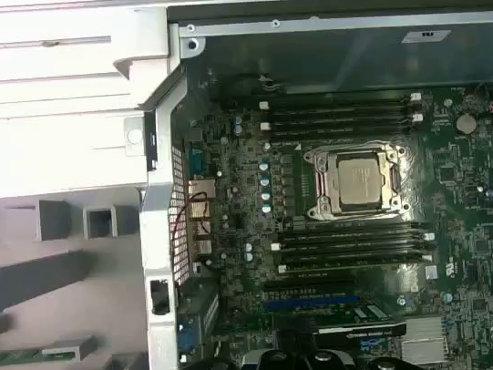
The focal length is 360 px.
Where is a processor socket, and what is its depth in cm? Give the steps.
Pixel: (358, 176)
Edges: (316, 183), (400, 178)
Apparent span = √((400 - 316)² + (183 - 178)²) = 84 px
Actual span ≈ 8.3 cm
Distance = focal length × actual span / apparent span = 360 × 8.3 / 84 = 35.6 cm
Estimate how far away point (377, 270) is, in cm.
35.7
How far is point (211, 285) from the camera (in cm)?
33.5
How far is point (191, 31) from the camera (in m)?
0.211
